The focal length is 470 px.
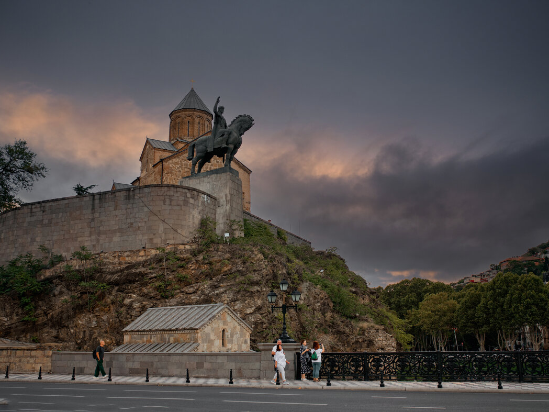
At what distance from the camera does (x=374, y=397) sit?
39.6 feet

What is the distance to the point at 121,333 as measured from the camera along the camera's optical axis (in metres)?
23.4

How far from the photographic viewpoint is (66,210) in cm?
2767

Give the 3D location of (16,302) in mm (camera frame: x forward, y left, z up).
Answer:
(25246, 13867, -5204)

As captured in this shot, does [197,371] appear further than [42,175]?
No

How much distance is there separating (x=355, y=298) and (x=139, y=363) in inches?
745

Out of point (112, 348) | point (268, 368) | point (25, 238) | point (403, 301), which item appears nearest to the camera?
point (268, 368)

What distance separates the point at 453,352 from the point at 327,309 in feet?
48.7

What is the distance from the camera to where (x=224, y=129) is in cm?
3012

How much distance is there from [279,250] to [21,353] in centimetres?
1602

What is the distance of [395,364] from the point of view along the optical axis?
15646mm

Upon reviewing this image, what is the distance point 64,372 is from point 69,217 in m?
10.9

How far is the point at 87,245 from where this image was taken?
26.8m

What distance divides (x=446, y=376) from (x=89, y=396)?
10.6 meters

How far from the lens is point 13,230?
94.3 feet

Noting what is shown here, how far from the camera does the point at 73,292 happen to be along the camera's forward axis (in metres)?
25.1

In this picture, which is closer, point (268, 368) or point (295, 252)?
point (268, 368)

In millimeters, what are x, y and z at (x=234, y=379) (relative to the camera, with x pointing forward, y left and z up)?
(16327, 1376, -5985)

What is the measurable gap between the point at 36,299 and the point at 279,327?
13.3 m

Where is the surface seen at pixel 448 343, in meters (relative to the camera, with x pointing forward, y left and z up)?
(80.13, -29.37, -23.12)

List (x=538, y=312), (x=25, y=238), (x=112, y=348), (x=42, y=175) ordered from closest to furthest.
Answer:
(x=112, y=348)
(x=25, y=238)
(x=42, y=175)
(x=538, y=312)

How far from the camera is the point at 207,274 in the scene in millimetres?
25159

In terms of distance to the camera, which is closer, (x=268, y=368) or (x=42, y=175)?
(x=268, y=368)
